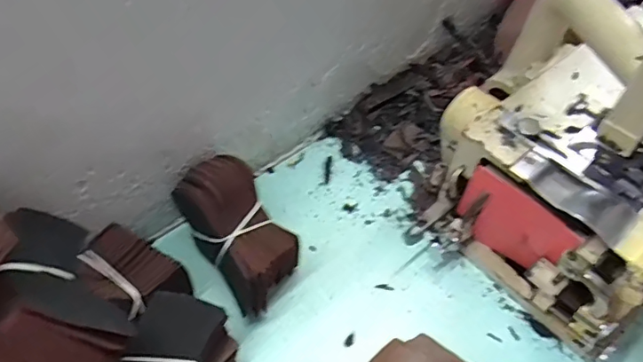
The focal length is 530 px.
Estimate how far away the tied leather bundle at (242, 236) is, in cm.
56.7
